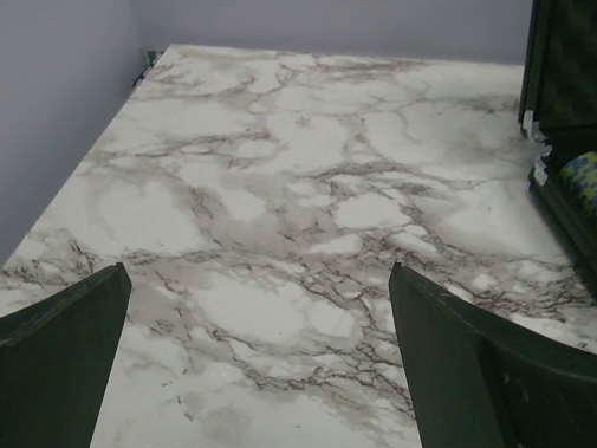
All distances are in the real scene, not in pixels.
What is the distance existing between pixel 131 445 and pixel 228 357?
0.238 ft

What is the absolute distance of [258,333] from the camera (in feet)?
0.98

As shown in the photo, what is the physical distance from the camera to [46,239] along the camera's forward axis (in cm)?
35.6

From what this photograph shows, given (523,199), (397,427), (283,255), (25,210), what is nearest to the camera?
(397,427)

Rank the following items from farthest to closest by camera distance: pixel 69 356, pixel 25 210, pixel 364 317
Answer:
pixel 25 210 > pixel 364 317 > pixel 69 356

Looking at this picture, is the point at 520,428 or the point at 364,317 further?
the point at 364,317

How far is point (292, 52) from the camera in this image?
0.55 m

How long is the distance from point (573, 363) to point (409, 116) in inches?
16.05

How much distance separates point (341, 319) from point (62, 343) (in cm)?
22.2

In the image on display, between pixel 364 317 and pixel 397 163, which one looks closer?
pixel 364 317

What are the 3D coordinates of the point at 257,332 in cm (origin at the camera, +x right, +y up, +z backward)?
(-2.7, -7.0, -30.0)

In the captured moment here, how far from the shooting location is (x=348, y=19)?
52.6 cm

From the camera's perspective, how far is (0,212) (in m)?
0.38

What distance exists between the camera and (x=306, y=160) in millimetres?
415

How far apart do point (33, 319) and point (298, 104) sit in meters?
0.41

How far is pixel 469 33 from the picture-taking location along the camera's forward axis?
518 millimetres

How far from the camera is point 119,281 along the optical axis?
5.55 inches

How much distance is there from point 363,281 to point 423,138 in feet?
0.58

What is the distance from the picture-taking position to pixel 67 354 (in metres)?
0.11

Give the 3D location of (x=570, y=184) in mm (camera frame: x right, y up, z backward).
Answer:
(197, 28, -343)

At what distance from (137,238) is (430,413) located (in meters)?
0.29

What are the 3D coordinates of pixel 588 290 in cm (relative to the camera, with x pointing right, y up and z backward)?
(19.6, -4.5, -32.1)

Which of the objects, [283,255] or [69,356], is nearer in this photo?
[69,356]
